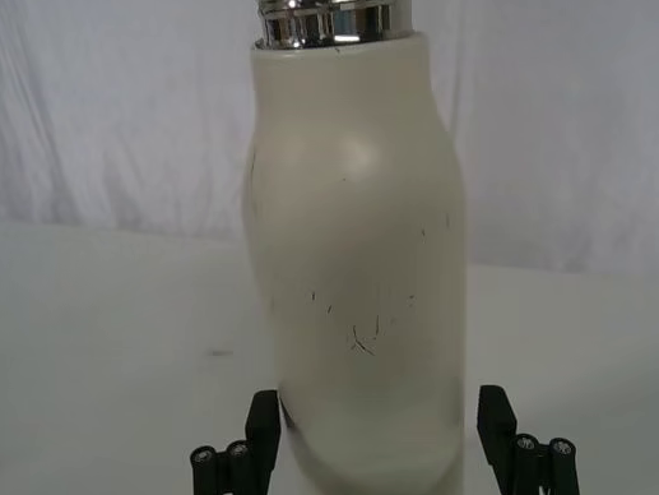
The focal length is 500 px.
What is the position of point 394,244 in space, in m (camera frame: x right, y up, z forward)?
(0.016, 0.001, 0.121)

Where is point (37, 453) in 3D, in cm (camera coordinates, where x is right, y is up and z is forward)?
(-16.5, -11.7, 29.4)

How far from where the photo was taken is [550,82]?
1.293ft

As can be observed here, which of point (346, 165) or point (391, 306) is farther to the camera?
point (391, 306)

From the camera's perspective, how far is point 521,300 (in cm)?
37.2

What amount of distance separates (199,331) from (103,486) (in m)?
0.136

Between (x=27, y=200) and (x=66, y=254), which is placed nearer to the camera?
(x=66, y=254)

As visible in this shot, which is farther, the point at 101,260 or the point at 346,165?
the point at 101,260

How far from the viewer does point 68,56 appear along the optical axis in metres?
0.586

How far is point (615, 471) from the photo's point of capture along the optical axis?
232mm

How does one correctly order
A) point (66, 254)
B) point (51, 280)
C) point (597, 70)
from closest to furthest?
point (597, 70)
point (51, 280)
point (66, 254)

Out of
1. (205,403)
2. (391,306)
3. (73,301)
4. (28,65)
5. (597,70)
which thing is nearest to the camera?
(391,306)

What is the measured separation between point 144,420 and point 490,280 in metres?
0.272

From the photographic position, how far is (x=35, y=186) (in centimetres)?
70.2

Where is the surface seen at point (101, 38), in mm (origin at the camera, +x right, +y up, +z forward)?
(-248, 228, 557)

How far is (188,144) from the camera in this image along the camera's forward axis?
56.9 cm

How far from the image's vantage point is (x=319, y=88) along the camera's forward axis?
116mm

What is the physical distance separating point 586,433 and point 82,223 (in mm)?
660

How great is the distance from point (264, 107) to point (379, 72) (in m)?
0.031

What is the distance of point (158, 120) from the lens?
1.876 ft

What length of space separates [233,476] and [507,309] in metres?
0.270

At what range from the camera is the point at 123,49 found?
55.0 cm

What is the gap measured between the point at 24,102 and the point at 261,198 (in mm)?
650
